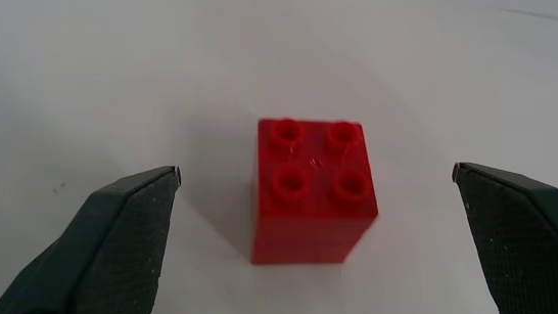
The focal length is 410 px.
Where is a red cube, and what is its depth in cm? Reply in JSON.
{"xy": [316, 197], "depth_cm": 10.4}
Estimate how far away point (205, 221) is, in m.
0.132
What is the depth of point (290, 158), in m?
0.108
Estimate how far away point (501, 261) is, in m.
0.081
